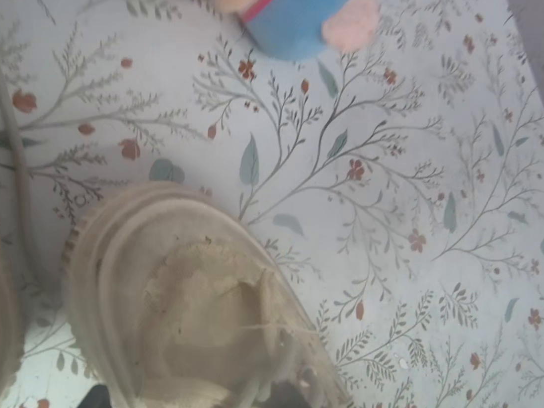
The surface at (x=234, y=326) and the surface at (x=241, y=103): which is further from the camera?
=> Of the surface at (x=234, y=326) and the surface at (x=241, y=103), the more remote from the camera is the surface at (x=241, y=103).
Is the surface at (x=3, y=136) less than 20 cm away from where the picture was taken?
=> yep
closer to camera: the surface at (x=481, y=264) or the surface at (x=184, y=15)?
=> Between the surface at (x=184, y=15) and the surface at (x=481, y=264), the nearer to the camera turns out to be the surface at (x=184, y=15).
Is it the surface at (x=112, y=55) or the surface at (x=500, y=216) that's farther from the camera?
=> Comparing how far the surface at (x=112, y=55) and the surface at (x=500, y=216) are from the camera, the farther is the surface at (x=500, y=216).
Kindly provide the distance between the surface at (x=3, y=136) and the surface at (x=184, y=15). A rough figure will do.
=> The surface at (x=184, y=15) lies at a distance from the surface at (x=3, y=136) of about 12 cm.
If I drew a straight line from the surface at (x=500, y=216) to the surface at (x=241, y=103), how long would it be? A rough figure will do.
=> The segment joining the surface at (x=500, y=216) and the surface at (x=241, y=103) has a length of 26 cm.
